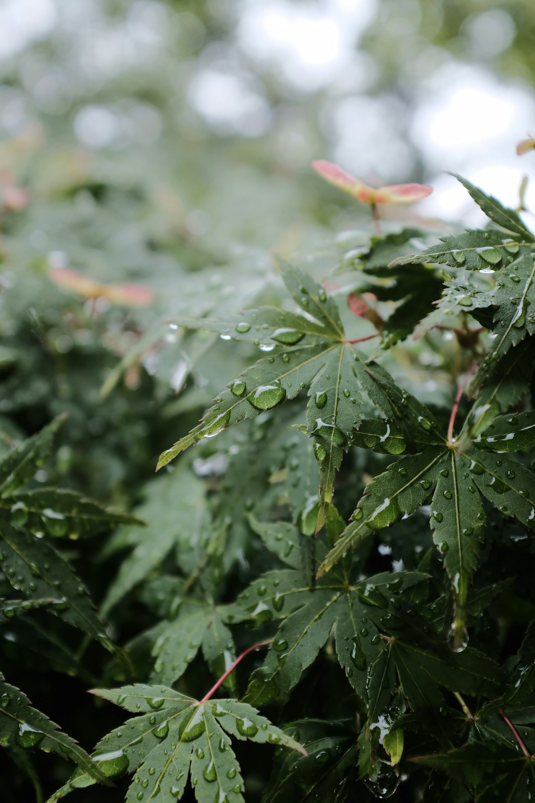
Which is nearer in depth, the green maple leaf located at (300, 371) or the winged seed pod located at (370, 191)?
green maple leaf
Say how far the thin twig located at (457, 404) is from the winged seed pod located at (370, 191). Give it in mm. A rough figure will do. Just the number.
62
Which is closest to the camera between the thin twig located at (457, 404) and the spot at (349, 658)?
spot at (349, 658)
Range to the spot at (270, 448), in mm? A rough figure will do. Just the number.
169
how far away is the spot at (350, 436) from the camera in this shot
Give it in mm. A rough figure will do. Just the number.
123
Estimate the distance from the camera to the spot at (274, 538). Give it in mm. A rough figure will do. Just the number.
148
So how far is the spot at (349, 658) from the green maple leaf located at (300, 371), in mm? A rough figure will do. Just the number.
60
